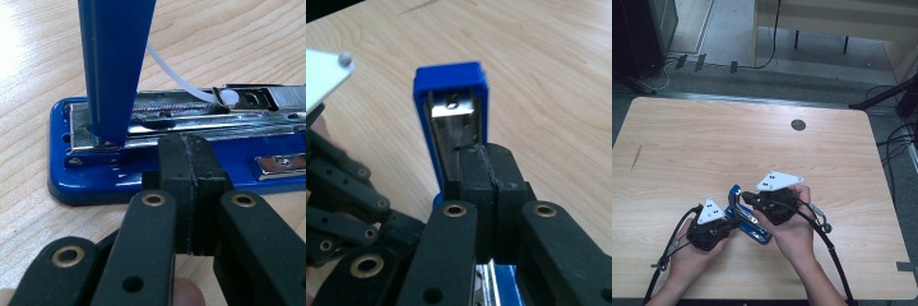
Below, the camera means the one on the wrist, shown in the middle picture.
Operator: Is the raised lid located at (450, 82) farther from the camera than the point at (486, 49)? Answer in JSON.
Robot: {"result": false}
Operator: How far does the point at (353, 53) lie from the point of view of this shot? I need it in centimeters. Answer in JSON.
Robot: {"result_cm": 33.1}
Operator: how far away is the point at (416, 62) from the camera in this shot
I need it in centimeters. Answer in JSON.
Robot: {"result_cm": 31.4}
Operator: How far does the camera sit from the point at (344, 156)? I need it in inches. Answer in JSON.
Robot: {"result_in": 6.3}
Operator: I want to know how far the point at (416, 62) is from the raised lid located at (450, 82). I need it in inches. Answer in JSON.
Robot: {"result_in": 9.3}
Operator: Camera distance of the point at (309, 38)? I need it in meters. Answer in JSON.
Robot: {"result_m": 0.359}
